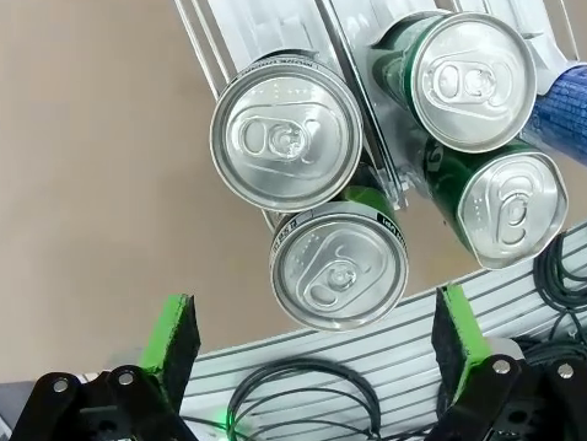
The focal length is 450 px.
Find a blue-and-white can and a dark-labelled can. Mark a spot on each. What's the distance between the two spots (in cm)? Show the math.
Blue-and-white can: pixel (586, 117), depth ≈ 16.4 cm
Dark-labelled can: pixel (338, 252), depth ≈ 16.5 cm
Difference across the image ≈ 13.5 cm
Depth difference = 16.5 − 16.4 = 0.1 cm
Total distance = √(difference across the image² + depth difference²) = √(13.5² + 0.1²) = 13.5 cm
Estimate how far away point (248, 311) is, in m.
0.35
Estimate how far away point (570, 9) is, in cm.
24.9
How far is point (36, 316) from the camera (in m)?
0.39
